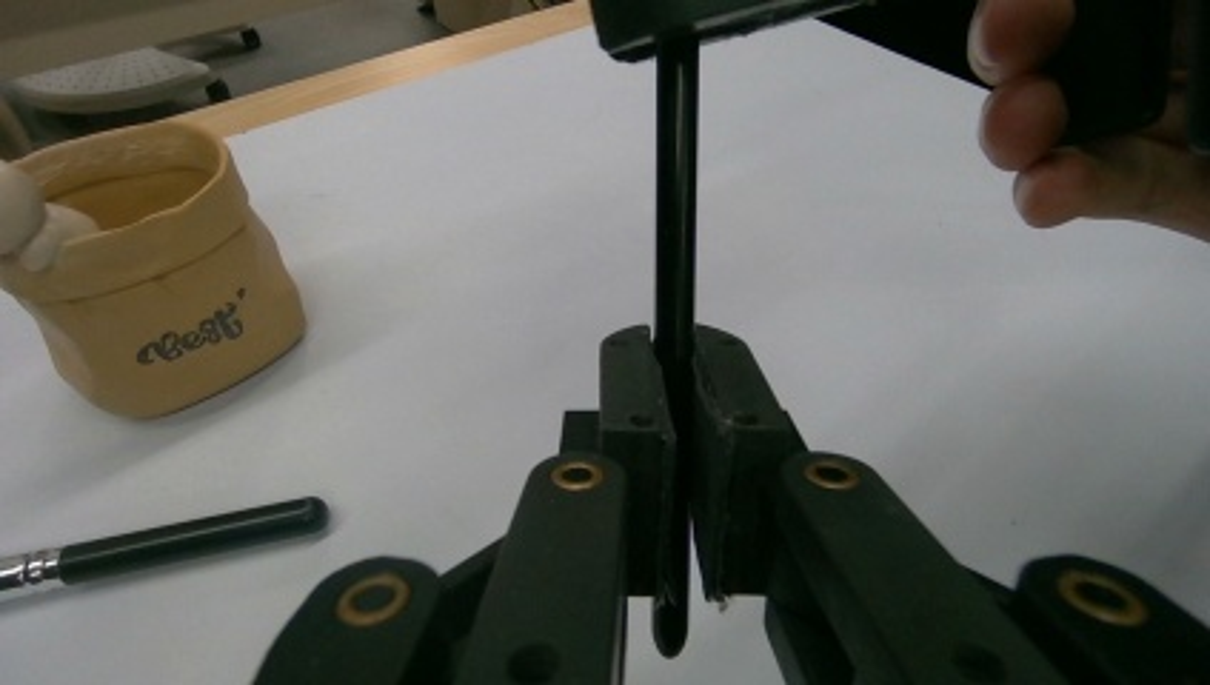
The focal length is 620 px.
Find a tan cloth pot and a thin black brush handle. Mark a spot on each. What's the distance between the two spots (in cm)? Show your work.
Tan cloth pot: pixel (166, 306), depth ≈ 20.1 cm
Thin black brush handle: pixel (126, 552), depth ≈ 18.6 cm
Difference in the image plane ≈ 7.5 cm
Depth difference = 20.1 − 18.6 = 1.5 cm
Total distance = √(difference in the image plane² + depth difference²) = √(7.5² + 1.5²) = 7.6 cm
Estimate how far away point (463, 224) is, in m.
0.307
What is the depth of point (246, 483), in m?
0.212
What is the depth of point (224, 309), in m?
0.215
